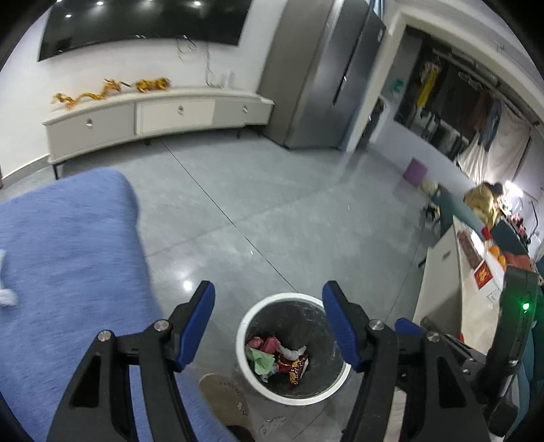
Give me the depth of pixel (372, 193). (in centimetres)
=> 173.0 cm
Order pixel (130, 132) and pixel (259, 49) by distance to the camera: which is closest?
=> pixel (130, 132)
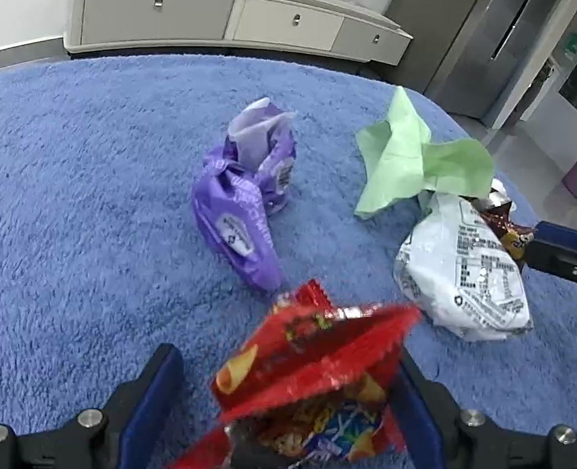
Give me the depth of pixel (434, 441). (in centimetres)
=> 6.6 cm
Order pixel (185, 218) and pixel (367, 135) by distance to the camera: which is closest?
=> pixel (185, 218)
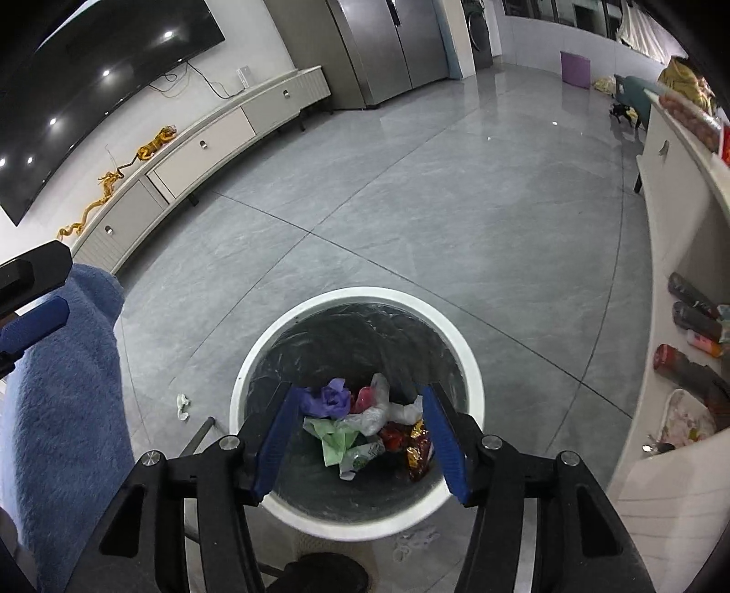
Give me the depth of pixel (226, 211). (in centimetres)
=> 110.6 cm
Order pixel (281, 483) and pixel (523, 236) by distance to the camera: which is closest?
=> pixel (281, 483)
